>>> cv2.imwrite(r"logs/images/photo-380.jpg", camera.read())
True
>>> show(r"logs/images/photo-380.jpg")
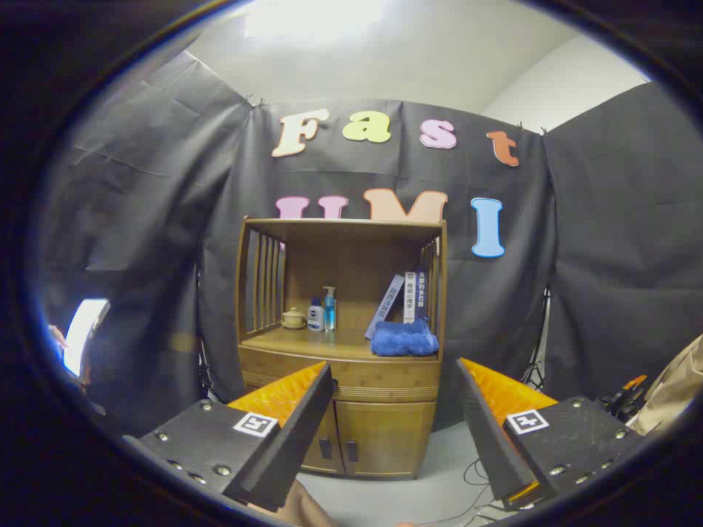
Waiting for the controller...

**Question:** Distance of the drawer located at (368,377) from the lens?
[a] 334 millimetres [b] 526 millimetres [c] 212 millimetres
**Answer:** b

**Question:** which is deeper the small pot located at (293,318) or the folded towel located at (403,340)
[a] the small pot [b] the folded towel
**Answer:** a

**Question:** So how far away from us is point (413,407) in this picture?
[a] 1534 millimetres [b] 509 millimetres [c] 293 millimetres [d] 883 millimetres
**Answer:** b

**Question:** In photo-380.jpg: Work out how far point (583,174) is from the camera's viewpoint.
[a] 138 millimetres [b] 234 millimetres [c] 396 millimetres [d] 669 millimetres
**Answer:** d

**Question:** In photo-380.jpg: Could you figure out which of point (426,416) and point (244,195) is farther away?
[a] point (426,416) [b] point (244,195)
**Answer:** b

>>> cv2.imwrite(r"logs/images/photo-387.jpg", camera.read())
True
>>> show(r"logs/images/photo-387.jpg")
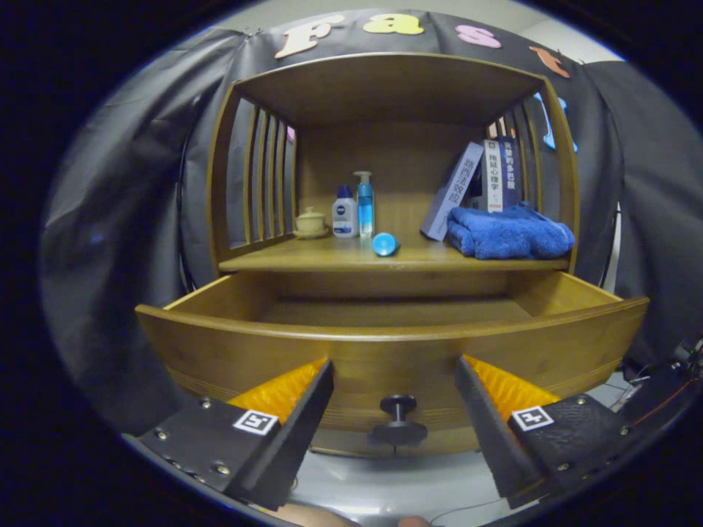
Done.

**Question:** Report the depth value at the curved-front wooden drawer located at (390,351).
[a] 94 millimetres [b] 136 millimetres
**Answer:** b

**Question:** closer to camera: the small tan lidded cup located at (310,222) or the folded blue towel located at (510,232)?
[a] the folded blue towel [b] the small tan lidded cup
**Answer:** a

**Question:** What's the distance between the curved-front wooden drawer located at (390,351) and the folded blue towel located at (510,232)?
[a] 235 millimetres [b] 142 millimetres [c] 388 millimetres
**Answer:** a

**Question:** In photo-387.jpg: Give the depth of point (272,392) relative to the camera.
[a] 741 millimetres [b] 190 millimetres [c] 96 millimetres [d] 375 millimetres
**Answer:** c

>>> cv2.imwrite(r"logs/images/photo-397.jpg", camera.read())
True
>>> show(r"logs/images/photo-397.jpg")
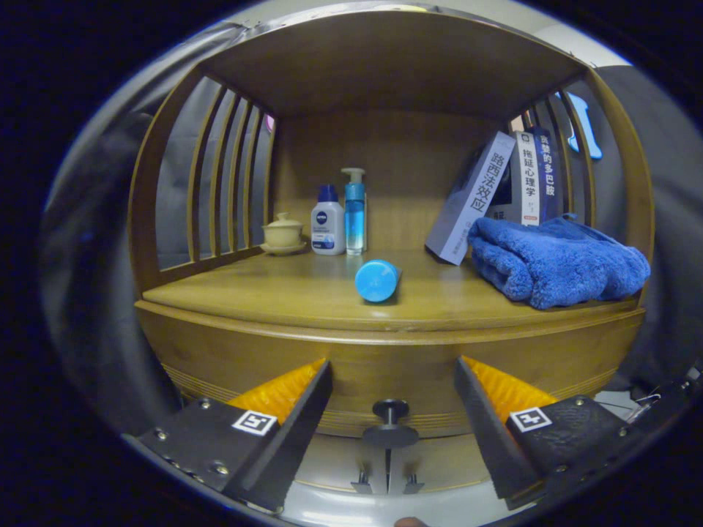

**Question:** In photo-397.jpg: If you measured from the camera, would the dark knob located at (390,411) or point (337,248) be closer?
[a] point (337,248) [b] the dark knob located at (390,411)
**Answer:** b

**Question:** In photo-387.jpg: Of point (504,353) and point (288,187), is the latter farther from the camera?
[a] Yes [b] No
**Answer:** a

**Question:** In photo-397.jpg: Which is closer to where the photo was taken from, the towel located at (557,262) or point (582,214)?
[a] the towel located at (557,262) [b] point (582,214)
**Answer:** a

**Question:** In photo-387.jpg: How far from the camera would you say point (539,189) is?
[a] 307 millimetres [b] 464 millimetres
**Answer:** a

